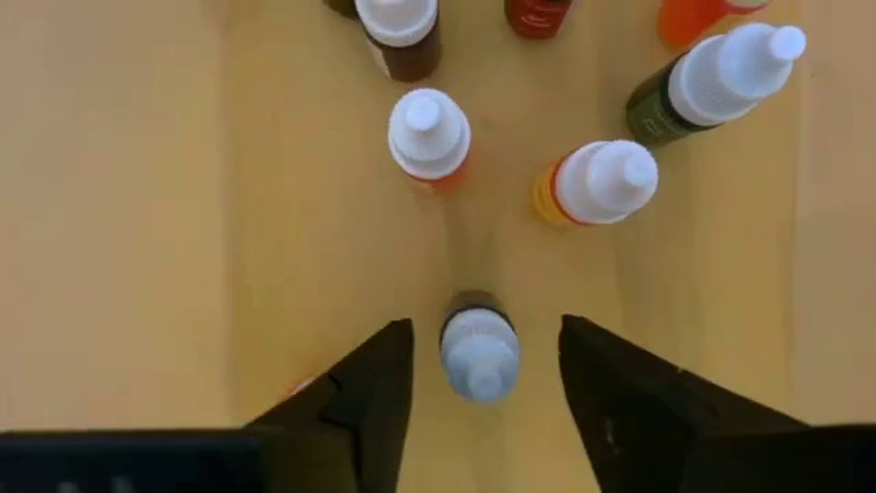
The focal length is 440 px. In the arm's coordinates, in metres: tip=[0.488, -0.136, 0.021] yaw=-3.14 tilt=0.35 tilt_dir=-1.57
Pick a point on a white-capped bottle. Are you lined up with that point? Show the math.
White-capped bottle: pixel (478, 352)
Spot straight below the gripper: (482, 328)
Gap right in the picture ≈ -0.003 m
Gap up in the picture ≈ 0.000 m
Picture right, in the arm's axes = (cos(yaw), sin(yaw)) = (cos(-3.14), sin(-3.14)) = (-1.000, -0.002)
Picture up, in the arm's axes = (-sin(yaw), cos(yaw)) = (0.002, -1.000)
Move = gap right × picture right + gap up × picture up = -0.003 × (-1.000, -0.002) + 0.000 × (0.002, -1.000) = (0.003, 0.000) m
New position = tip + move = (0.488, -0.136) + (0.003, 0.000) = (0.491, -0.136) m
Distance to move = √(0.003² + 0.000²) = 0.003 m
Lined up (within 0.02 m)? 0.003 < 0.02, so yes
